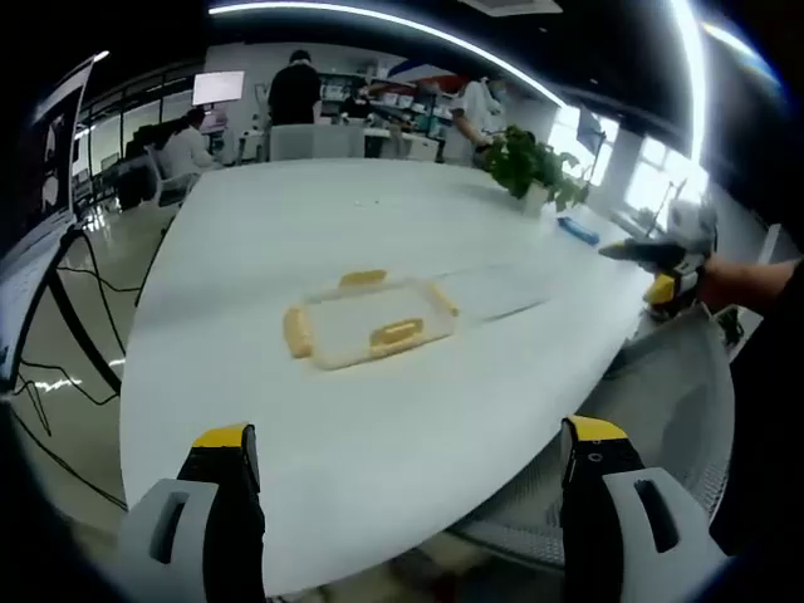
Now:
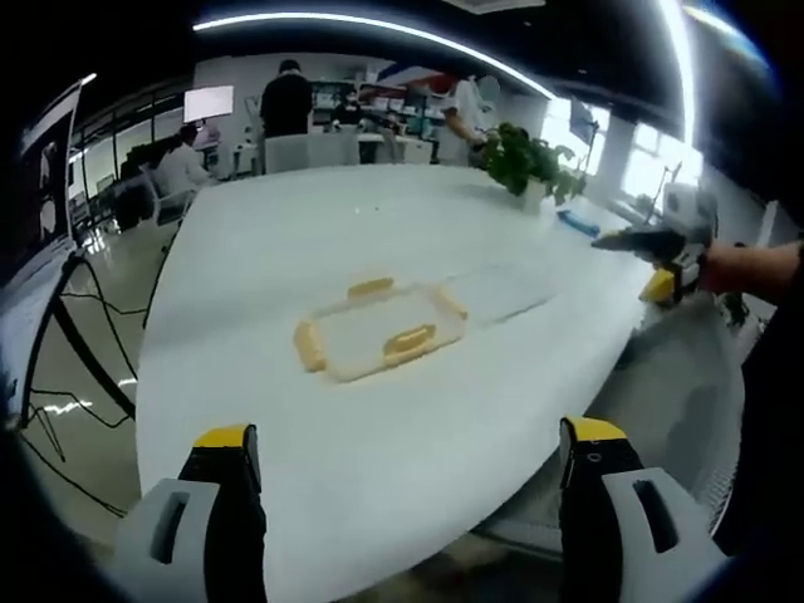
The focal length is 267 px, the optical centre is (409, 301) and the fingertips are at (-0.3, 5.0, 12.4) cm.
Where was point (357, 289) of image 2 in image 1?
[349, 278]
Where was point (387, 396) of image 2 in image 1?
[372, 386]
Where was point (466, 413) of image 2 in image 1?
[451, 409]
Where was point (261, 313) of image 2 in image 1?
[252, 299]
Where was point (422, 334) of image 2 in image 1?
[410, 328]
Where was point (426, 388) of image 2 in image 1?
[412, 382]
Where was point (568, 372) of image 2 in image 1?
[558, 376]
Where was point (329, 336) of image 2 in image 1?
[317, 323]
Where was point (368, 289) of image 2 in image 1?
[361, 280]
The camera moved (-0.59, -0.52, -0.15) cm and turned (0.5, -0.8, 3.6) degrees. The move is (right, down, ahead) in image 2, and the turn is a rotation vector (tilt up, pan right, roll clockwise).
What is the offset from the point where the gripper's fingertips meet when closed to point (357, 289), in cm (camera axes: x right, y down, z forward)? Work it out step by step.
In image 1: (349, 278)
Lens distortion: small
Corrected for the turn = (349, 278) rotated by (-0.5, 0.8, -3.6) degrees = (352, 284)
Shift in x = 352 - 357 = -5 px, too small to triangulate
Estimated depth ~ 32.0 cm
Right of the camera ~ -6.4 cm
Down from the camera ~ -1.5 cm
From the fingertips = (right, down, depth) - fingertips = (-6.4, -1.5, 32.0) - (-0.3, 5.0, 12.4) = (-6.1, -6.5, 19.6) cm
If I closed now, would that point be between the fingertips? no
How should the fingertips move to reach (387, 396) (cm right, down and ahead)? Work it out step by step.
In image 1: (372, 386)
Lens distortion: small
Corrected for the turn = (372, 386) rotated by (-0.5, 0.8, -3.6) degrees = (381, 390)
Shift in x = 381 - 387 = -6 px, too small to triangulate
Estimated depth ~ 24.1 cm
Right of the camera ~ -2.1 cm
Down from the camera ~ 8.9 cm
From the fingertips = (right, down, depth) - fingertips = (-2.1, 8.9, 24.1) - (-0.3, 5.0, 12.4) = (-1.8, 3.9, 11.7) cm
If I closed now, would that point be between the fingertips? no
